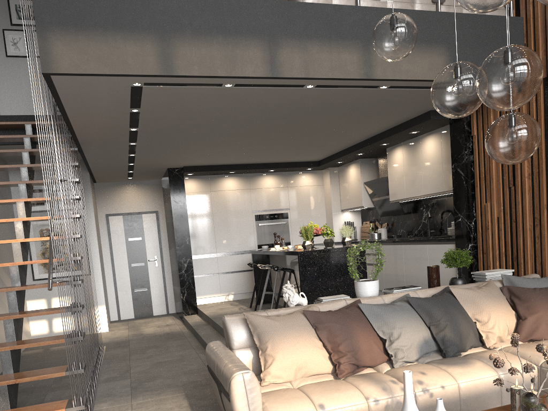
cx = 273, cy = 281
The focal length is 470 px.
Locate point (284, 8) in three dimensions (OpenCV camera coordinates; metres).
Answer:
(0.08, -2.21, 3.80)

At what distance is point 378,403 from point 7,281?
5.74 metres

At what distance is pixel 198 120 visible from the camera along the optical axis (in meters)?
4.95

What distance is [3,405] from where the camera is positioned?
141 inches

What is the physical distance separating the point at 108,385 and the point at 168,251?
16.0 feet

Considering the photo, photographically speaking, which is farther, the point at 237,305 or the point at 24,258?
the point at 237,305

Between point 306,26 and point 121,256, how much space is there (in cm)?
630

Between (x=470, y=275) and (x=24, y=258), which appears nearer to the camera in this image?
(x=24, y=258)

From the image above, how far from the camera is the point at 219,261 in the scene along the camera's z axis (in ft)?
28.1

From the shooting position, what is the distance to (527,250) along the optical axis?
15.6ft

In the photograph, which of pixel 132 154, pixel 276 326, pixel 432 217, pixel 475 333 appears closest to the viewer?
pixel 276 326

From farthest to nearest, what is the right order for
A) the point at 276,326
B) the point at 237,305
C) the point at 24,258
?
the point at 237,305 → the point at 24,258 → the point at 276,326

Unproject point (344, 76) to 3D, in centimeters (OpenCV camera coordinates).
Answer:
(60, -175, 399)

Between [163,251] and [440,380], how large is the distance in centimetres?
721

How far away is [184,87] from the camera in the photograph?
387cm

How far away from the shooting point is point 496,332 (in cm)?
357

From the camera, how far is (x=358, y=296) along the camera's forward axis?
411cm

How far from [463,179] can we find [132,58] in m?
3.77

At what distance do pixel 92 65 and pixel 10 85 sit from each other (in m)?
4.97

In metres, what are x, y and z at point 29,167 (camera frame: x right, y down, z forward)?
(-2.86, -1.34, 5.46)

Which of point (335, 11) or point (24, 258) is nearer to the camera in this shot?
point (335, 11)

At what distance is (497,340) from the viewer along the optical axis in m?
3.60

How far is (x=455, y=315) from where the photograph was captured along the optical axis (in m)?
3.53
